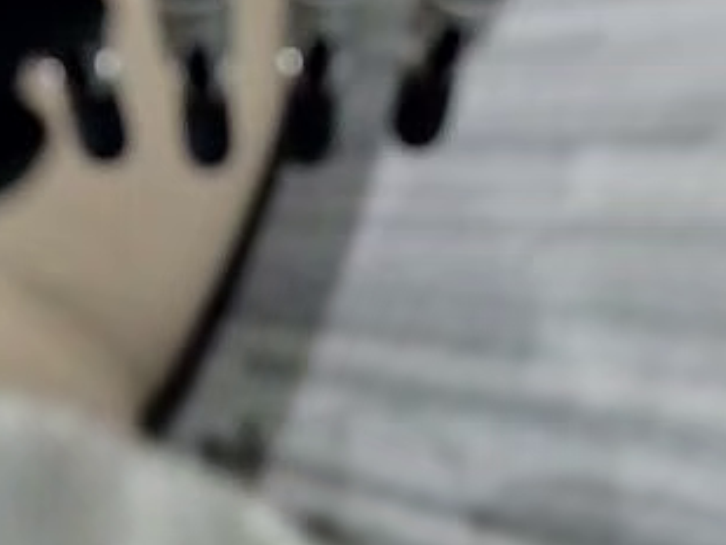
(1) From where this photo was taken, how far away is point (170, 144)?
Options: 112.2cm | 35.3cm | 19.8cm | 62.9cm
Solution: 35.3cm
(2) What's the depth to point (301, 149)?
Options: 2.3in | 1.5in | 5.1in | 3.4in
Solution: 5.1in
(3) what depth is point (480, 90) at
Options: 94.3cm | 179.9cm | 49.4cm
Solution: 49.4cm
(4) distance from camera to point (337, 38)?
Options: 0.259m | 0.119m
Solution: 0.119m
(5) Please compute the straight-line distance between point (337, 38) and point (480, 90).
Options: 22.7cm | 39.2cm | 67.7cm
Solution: 39.2cm
